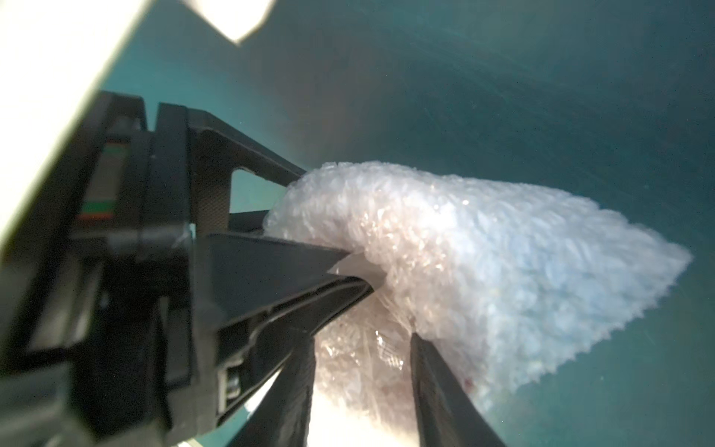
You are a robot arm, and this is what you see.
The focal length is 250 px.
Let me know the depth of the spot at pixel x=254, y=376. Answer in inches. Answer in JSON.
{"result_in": 3.1}
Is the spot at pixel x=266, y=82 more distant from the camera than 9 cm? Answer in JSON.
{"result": true}
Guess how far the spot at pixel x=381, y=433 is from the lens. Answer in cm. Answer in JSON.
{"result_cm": 9.8}
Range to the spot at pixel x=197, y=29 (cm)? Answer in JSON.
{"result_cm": 21.2}
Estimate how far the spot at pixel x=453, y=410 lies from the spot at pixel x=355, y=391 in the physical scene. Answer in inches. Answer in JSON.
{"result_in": 2.1}
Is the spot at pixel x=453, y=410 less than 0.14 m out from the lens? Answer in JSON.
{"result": true}
